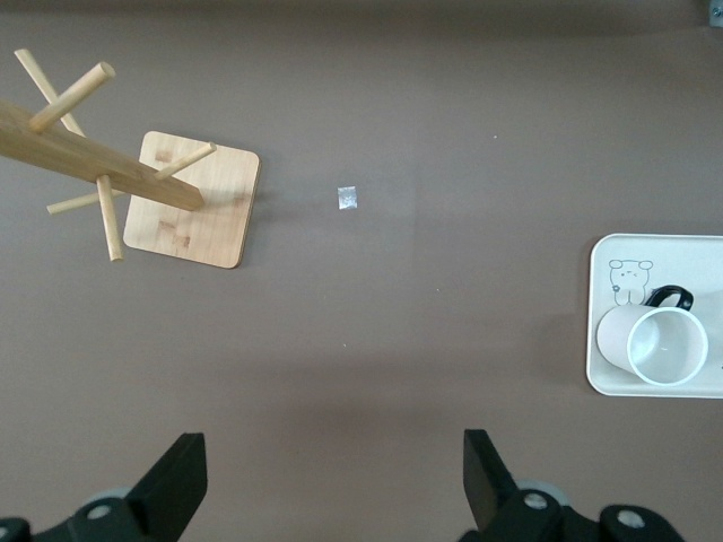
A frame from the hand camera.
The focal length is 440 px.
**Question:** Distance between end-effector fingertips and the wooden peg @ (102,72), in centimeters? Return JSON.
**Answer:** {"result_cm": 25.6}

